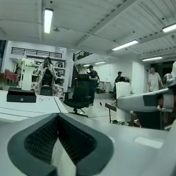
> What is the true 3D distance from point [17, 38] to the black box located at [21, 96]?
About 442.5cm apart.
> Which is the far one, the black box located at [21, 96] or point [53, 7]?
Point [53, 7], by depth.
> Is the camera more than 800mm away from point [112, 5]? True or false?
True
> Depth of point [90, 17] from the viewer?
220.3cm from the camera.
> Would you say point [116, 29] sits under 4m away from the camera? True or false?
True
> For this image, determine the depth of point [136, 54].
The depth is 540.2cm.
